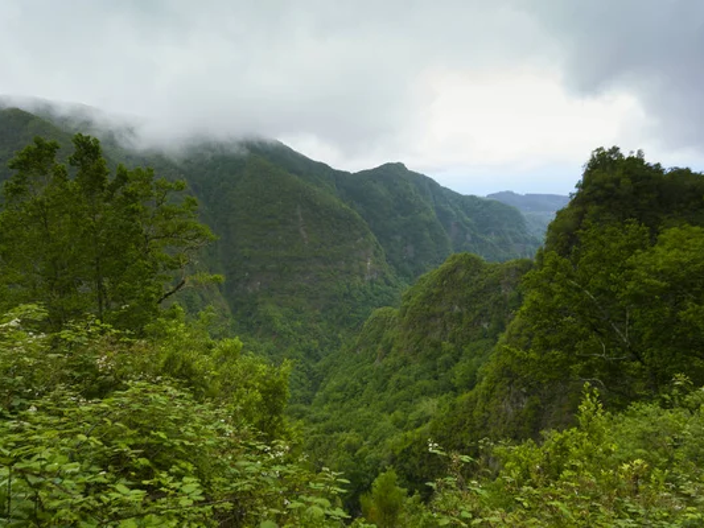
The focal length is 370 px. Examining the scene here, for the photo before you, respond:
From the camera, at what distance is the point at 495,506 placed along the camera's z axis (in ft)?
20.9

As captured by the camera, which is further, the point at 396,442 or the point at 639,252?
the point at 396,442

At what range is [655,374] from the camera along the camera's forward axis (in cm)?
1504

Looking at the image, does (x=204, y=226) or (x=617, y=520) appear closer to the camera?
(x=617, y=520)

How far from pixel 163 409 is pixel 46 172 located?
16384 mm

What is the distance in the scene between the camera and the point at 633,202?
31.4 m

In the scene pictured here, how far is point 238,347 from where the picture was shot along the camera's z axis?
630 inches

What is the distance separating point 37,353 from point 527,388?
42284mm

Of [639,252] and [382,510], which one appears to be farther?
[639,252]

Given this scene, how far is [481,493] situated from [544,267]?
16.6 m

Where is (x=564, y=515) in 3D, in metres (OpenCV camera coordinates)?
(2.44, 2.90, 4.37)

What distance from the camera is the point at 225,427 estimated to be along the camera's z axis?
4468mm

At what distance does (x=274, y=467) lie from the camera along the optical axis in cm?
407

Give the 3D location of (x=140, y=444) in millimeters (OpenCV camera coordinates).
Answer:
(-2333, 1984, 4024)

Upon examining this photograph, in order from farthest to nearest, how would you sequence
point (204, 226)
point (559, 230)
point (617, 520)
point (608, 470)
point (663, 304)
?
1. point (559, 230)
2. point (204, 226)
3. point (663, 304)
4. point (608, 470)
5. point (617, 520)

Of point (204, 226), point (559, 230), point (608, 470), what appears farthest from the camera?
point (559, 230)

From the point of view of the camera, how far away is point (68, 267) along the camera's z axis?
1482 centimetres

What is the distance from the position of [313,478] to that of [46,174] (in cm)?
1767

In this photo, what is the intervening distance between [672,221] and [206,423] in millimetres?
34818

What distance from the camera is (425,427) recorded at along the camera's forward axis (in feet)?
204

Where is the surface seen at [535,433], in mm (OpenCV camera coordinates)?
(16576, 15402, 34331)

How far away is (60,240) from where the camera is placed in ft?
47.2

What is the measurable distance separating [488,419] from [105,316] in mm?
43629
